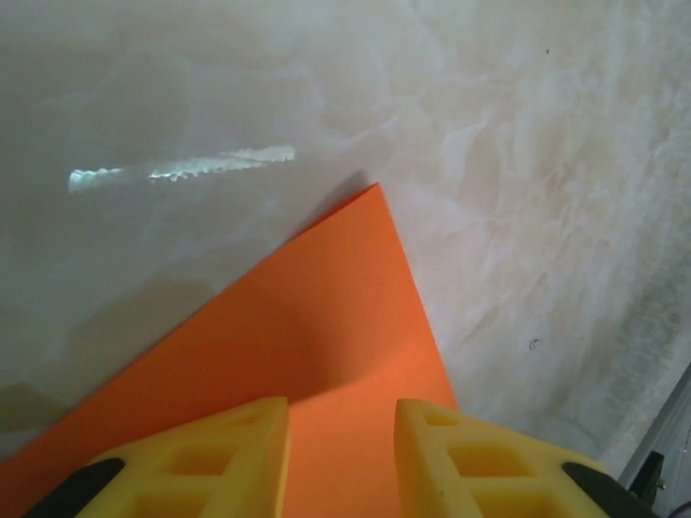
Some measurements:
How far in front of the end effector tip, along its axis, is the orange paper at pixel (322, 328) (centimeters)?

0.9 centimeters

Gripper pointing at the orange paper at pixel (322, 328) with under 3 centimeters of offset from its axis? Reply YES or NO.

YES

